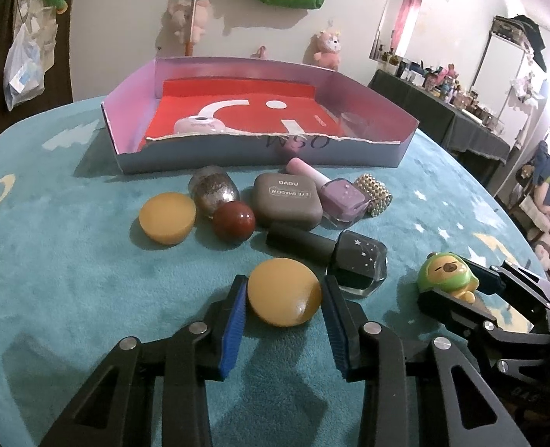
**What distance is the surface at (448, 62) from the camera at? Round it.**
Maybe 123 centimetres.

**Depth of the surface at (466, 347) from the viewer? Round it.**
The camera is 11 centimetres from the surface at (466, 347).

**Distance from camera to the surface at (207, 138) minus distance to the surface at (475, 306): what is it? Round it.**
The surface at (207, 138) is 7 centimetres farther back.

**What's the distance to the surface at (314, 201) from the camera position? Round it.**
17 centimetres or so.

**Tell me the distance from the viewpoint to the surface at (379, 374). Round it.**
Approximately 5 centimetres.

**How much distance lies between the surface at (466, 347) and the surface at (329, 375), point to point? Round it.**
It's about 11 centimetres.

